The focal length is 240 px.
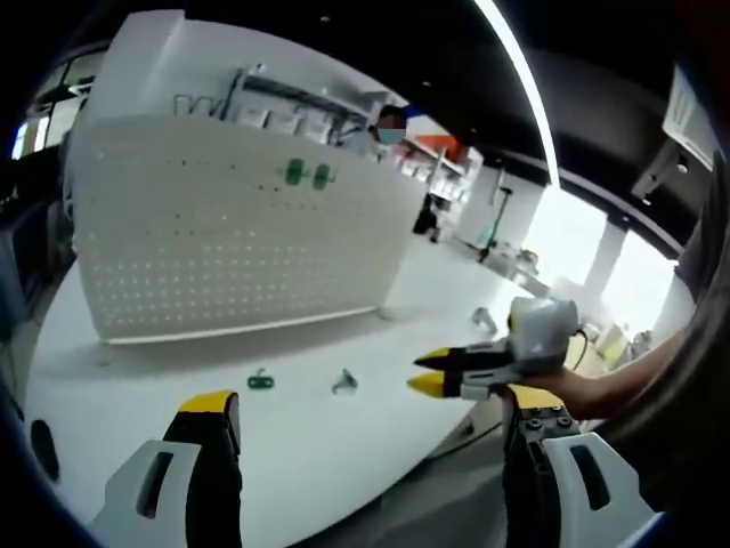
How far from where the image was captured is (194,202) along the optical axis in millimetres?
271

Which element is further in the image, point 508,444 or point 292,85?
point 292,85

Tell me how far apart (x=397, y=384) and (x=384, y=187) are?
404mm

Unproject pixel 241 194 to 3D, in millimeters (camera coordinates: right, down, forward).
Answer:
(-192, -127, 315)

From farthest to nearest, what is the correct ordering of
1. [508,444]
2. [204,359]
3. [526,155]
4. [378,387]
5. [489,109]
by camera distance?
1. [526,155]
2. [489,109]
3. [378,387]
4. [204,359]
5. [508,444]

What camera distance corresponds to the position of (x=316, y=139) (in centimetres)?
209.9

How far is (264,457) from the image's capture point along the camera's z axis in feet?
0.769

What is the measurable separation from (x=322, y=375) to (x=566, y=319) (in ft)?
1.273

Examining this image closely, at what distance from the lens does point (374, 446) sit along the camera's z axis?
0.304 meters

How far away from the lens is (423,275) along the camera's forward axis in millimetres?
1107

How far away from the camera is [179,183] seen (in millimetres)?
241

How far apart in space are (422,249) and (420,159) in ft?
8.789

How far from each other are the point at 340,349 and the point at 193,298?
310 mm

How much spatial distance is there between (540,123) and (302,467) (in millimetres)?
3477

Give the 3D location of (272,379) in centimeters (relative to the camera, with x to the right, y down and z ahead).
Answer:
(-15.4, 16.2, 34.5)

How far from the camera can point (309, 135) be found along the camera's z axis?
2015 millimetres

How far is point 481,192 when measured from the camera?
4.616 meters

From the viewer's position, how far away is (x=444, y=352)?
11.51 inches

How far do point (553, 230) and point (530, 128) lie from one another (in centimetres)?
240.3

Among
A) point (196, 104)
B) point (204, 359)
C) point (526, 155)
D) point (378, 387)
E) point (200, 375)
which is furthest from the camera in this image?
point (526, 155)

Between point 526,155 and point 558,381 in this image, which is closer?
point 558,381

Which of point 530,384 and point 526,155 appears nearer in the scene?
point 530,384

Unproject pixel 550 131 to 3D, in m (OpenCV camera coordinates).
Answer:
(2.407, -1.940, 2.063)
